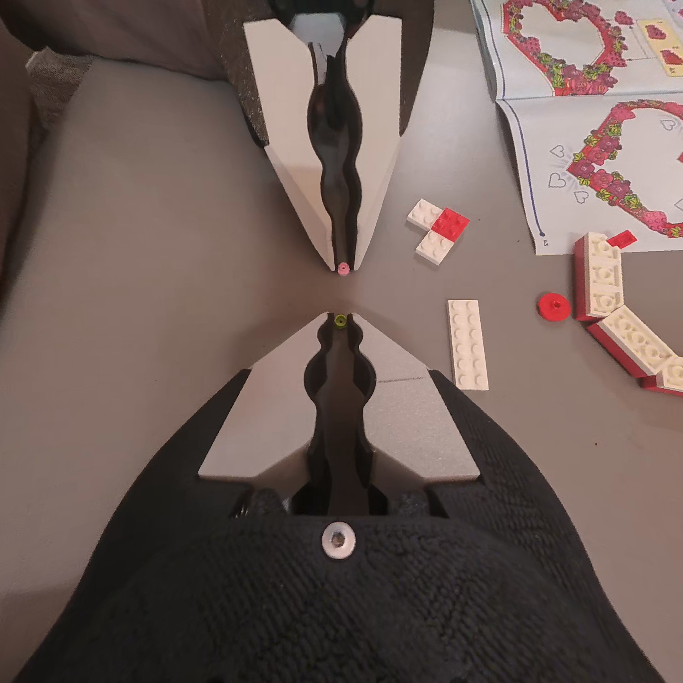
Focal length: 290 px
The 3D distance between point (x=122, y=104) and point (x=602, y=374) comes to 349 mm.
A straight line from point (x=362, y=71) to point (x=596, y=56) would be 220 mm long.
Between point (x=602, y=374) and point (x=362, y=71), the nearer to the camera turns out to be point (x=362, y=71).
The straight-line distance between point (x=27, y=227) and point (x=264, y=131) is 167 mm.
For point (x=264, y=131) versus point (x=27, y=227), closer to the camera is point (x=264, y=131).
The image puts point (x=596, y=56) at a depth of 209 mm.
